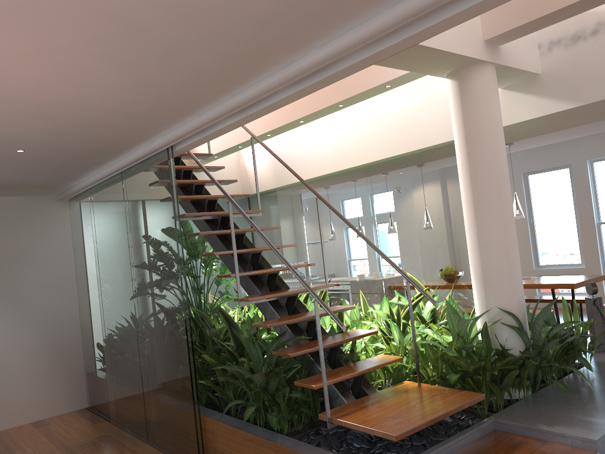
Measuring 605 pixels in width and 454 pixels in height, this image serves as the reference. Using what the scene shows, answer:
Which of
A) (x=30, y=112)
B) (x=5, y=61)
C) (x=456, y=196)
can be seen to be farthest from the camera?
(x=456, y=196)

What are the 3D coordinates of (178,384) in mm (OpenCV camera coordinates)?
(-901, 1146, 3813)

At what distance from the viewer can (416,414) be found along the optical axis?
2.80 metres

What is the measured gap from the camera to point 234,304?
7122mm

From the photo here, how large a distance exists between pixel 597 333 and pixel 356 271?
7.93 feet

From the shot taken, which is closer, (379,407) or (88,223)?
(379,407)

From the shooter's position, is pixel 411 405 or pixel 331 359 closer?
pixel 411 405

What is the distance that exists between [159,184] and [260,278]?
1.02m

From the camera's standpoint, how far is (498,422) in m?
3.02

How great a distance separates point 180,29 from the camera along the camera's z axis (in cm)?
196

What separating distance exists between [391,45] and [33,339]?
498cm

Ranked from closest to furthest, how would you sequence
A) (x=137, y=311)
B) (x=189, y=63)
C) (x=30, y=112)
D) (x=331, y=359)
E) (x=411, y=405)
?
(x=189, y=63), (x=30, y=112), (x=411, y=405), (x=331, y=359), (x=137, y=311)

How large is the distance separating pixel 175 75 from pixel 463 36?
1.91 metres

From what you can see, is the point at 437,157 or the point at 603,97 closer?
the point at 603,97

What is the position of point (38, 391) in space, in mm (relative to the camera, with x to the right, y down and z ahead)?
(-2752, 1711, 5467)

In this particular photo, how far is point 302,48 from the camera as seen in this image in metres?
2.29

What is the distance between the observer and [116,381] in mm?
4868

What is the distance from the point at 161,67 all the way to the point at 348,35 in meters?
0.84

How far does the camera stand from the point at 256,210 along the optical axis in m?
4.54

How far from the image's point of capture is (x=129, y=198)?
14.2 feet

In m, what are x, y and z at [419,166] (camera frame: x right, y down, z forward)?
(1.13, -0.59, 5.07)

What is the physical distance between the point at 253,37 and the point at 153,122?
132 cm

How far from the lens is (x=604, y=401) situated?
10.3 feet
